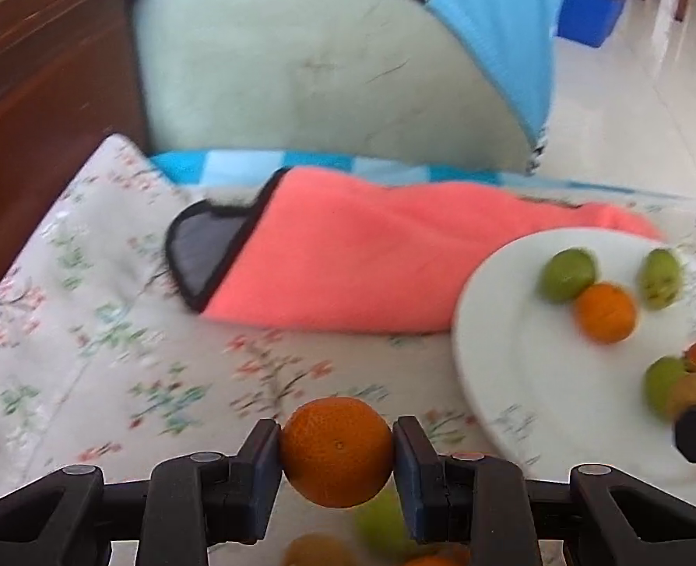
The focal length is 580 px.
1. please estimate depth for point (592,180)
Report lengths in inches. Roughly is fine.
41
2. For this image, determine the depth of the floral cloth located at (92,315). Report lengths in inches. Roughly is fine.
12
3. Estimate the camera's range to point (36,351). Report lengths in inches. Roughly is fine.
11
4. I'd like to know the distance between point (669,130) and the floral cloth located at (92,315). Report lengths in inches. Roughly is fine.
54
5. From this vantage point, how far off is point (23,124)? Report lengths in inches. Roughly is fine.
11
6. is the small orange located at (336,451) closer than 3 inches to the camera
no
